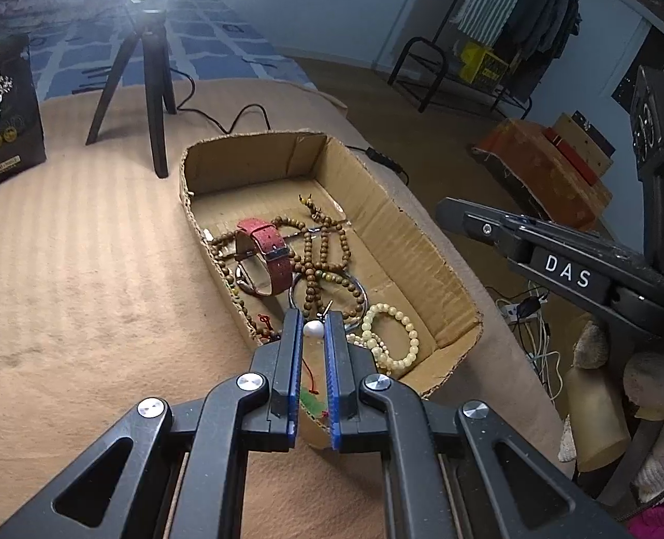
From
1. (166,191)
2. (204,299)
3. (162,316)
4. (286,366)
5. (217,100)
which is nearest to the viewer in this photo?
(286,366)

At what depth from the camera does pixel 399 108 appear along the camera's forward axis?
1517 millimetres

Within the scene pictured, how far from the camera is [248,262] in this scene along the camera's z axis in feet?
0.85

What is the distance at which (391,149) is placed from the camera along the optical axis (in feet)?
3.93

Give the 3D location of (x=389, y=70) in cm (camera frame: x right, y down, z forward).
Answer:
(42.4, -136.9, 189.2)

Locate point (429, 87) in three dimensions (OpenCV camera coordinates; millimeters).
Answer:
(729, -1294, 1964)

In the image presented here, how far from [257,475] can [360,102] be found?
1.55 metres

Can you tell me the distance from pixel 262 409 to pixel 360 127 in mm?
1313

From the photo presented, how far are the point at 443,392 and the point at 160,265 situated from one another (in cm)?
27.5

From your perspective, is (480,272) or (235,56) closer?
(235,56)

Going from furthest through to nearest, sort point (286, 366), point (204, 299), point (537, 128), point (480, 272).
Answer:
point (537, 128)
point (480, 272)
point (204, 299)
point (286, 366)

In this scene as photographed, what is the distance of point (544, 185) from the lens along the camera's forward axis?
1235 millimetres

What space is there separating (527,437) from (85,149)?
0.61 metres

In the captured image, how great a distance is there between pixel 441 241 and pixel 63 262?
0.42 m

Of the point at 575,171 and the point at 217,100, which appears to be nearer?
the point at 217,100

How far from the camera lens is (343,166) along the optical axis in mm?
327

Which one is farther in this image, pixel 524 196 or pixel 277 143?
pixel 524 196

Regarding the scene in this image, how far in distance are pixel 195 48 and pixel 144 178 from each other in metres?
0.48

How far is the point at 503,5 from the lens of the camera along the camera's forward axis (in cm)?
122.8

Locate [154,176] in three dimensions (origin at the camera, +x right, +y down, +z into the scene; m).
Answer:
(-0.188, -0.095, 0.290)

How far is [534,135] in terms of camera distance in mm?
1297

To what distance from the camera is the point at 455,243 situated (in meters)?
0.97

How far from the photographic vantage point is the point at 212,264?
0.654 ft
